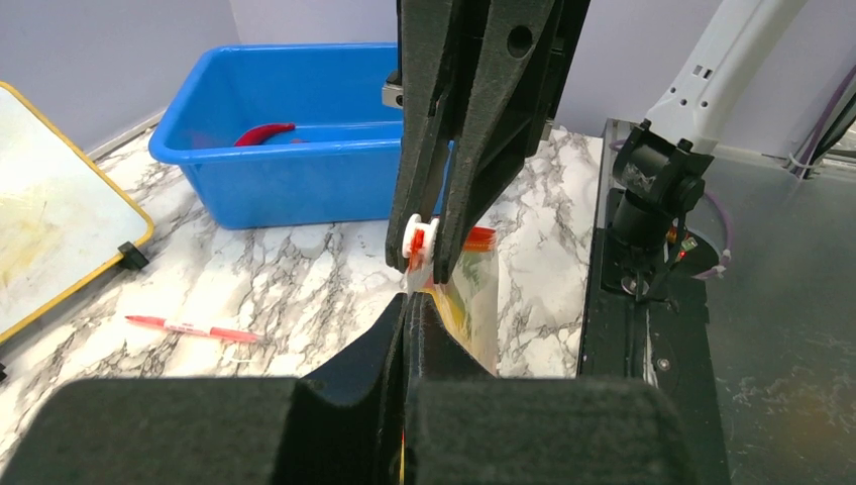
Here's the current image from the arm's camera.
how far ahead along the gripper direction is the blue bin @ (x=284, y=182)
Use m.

0.283

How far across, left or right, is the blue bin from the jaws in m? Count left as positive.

0.153

